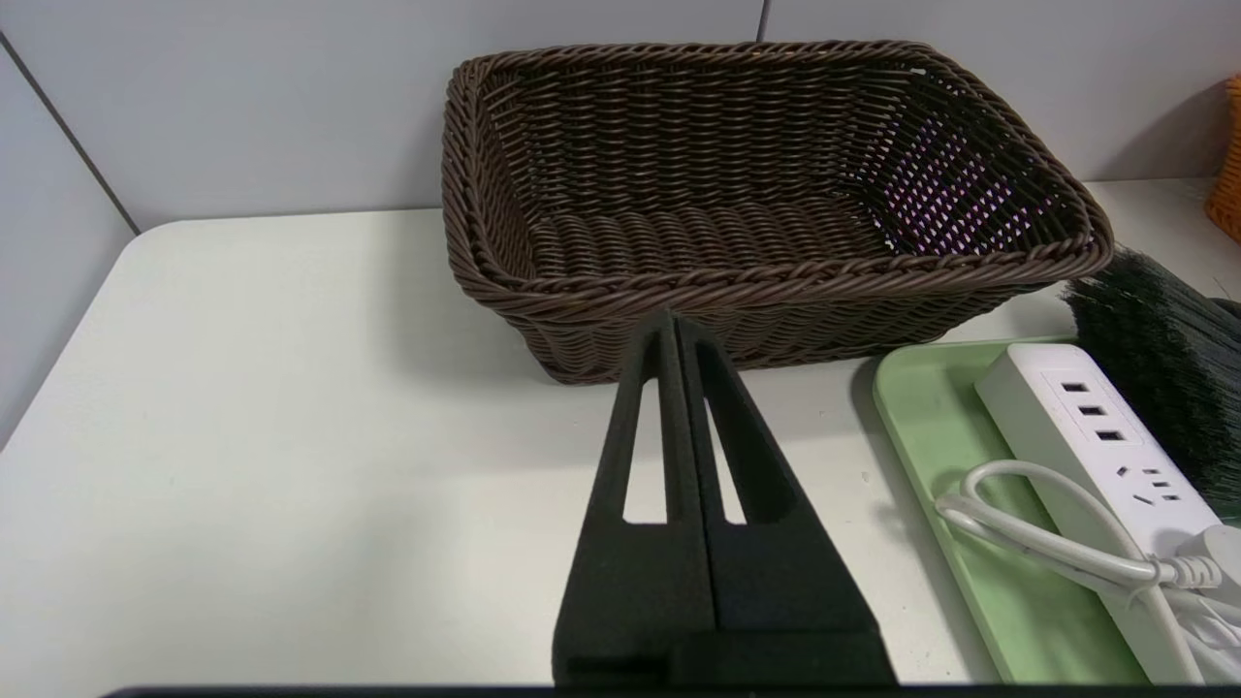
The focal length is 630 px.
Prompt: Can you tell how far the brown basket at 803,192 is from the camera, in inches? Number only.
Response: 16.9

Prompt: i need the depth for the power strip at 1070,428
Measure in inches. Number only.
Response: 11.1

